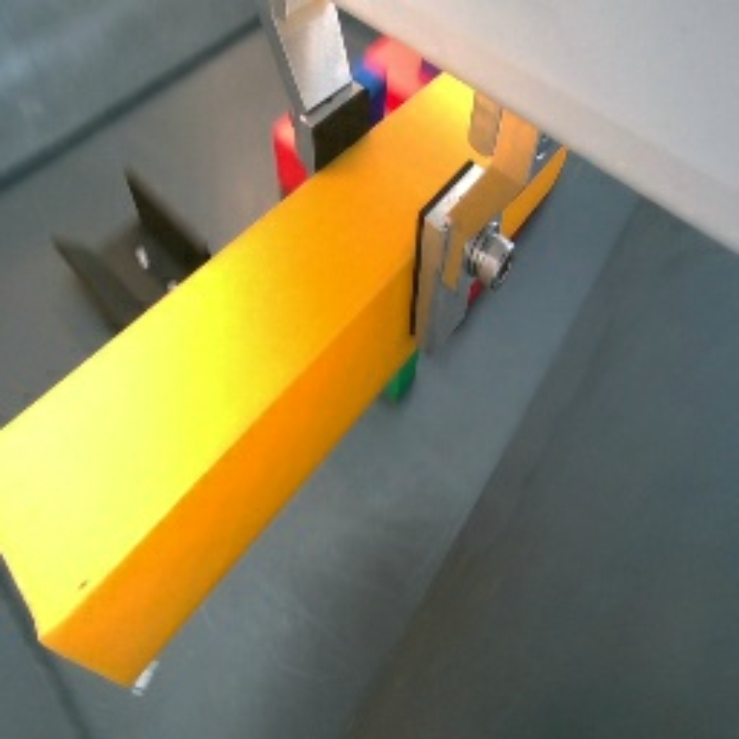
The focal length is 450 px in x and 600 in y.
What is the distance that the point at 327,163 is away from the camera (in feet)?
0.474

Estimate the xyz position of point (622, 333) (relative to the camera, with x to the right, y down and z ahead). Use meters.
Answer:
(0.211, -0.022, 0.361)

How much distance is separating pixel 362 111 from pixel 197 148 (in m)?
0.446

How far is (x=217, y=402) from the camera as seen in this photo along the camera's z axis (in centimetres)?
10.5

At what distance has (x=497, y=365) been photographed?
406 millimetres

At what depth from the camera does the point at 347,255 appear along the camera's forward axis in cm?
12.7

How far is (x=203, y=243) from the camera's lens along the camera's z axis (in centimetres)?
38.9

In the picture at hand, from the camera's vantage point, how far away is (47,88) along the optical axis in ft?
1.671

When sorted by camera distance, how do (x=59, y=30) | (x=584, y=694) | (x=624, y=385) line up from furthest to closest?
(x=59, y=30) → (x=624, y=385) → (x=584, y=694)

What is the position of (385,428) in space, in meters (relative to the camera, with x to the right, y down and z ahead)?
(0.020, 0.037, 0.374)

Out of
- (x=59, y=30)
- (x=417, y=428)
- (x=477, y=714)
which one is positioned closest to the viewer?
(x=477, y=714)

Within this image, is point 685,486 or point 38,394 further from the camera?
point 38,394

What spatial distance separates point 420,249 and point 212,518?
0.076m

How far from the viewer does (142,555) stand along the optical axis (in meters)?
0.093

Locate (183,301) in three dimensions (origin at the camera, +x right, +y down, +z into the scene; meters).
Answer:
(-0.047, -0.013, 0.119)

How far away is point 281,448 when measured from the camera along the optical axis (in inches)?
4.61

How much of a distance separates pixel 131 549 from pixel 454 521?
284mm

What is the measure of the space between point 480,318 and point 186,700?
12.99 inches

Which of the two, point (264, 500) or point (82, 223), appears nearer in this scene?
point (264, 500)

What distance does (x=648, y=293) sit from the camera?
0.375m

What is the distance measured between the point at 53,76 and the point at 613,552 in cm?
64.8

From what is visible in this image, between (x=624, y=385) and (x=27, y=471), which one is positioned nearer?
(x=27, y=471)
